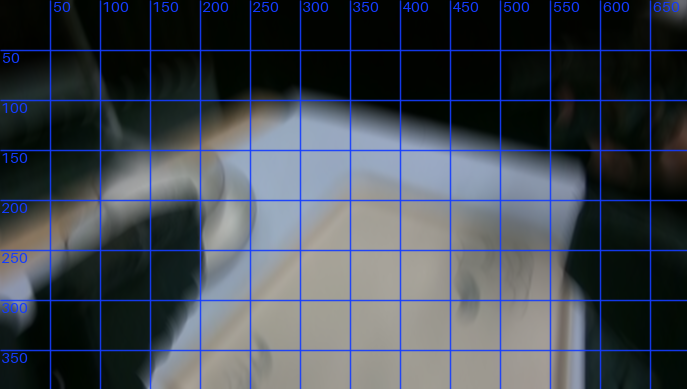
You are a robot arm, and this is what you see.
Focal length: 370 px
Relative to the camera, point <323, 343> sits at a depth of 0.305 m.
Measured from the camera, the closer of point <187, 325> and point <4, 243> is point <187, 325>.
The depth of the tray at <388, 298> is 0.344 m.
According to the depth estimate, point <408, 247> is 0.400 m from the camera.
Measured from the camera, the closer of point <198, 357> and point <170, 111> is point <198, 357>.
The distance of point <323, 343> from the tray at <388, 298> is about 0.075 m.
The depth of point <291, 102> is 1.639 m.
